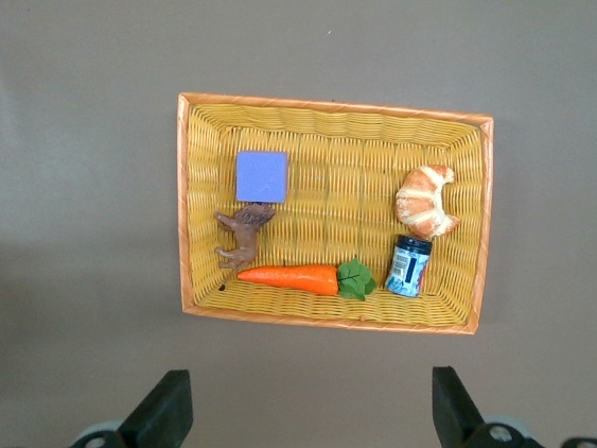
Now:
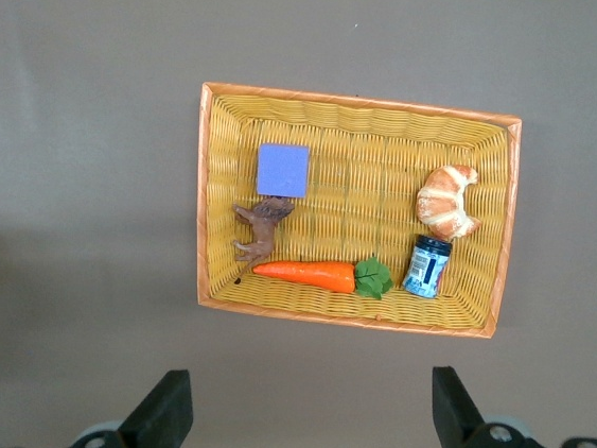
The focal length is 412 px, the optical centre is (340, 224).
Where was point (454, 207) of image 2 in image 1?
[432, 206]
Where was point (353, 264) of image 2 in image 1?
[336, 267]
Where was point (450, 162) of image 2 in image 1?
[427, 163]
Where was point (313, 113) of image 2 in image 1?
[289, 119]
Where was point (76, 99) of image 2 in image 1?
[57, 114]
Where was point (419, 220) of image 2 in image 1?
[399, 220]
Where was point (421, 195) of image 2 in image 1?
[399, 196]
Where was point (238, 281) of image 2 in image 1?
[222, 288]
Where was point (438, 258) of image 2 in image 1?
[418, 257]
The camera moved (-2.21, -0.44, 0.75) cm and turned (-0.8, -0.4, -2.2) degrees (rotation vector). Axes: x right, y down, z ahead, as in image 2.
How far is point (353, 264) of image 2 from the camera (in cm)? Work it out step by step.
Match in image 1: (336, 267)
Lens distortion: small
Without the rotation = (336, 267) rotated by (0.8, 0.4, 2.2) degrees = (337, 261)
Disparity in x = 337 - 353 = -16 px
Pixels from centre = 337 - 340 = -3 px
Depth = (focal length * move right - pixels from centre * move ahead) / disparity = (412 * (-2.21) - (-3) * 0.75) / (-16) = (-910.52 - (-2.25)) / (-16) = -908.27 / (-16) = 56.8 cm
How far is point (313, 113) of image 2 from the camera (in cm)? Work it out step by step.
Match in image 1: (289, 119)
Lens distortion: small
Without the rotation = (289, 119) rotated by (0.8, 0.4, 2.2) degrees = (296, 111)
Disparity in x = 296 - 313 = -17 px
Pixels from centre = 296 - 340 = -44 px
Depth = (focal length * move right - pixels from centre * move ahead) / disparity = (412 * (-2.21) - (-44) * 0.75) / (-17) = (-910.52 - (-33)) / (-17) = -877.52 / (-17) = 51.6 cm
